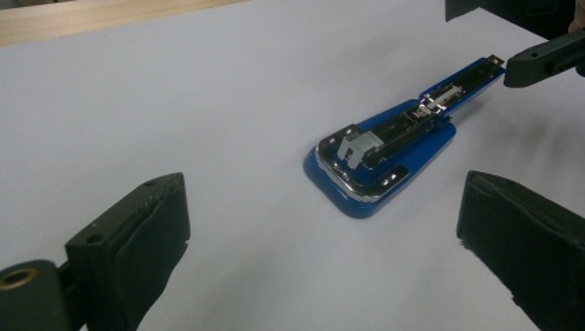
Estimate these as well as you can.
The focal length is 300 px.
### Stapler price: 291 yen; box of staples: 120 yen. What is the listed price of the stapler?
291 yen

### Would the surface at (44,104) be more than 30 centimeters from the camera in this shot?
nope

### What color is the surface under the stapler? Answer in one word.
White

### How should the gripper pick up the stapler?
Grip it gently across the sides of its body, since it is open and its hinged parts could swing.

### Is it more than 10 centimeters from the camera to the surface at (261,40)?
yep

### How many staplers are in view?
There is one stapler in view.

